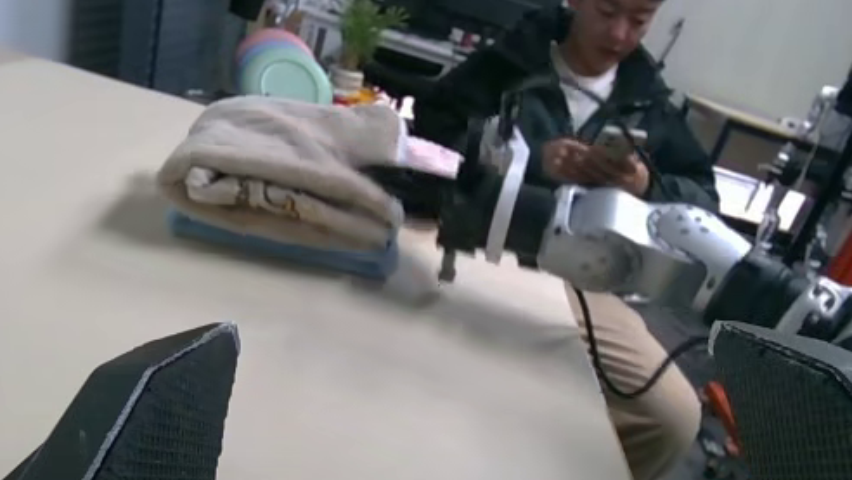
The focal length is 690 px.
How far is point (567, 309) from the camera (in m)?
0.521
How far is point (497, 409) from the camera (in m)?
0.369
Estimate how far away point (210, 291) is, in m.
0.399
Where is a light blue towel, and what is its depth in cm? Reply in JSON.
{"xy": [371, 265], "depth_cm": 48.0}
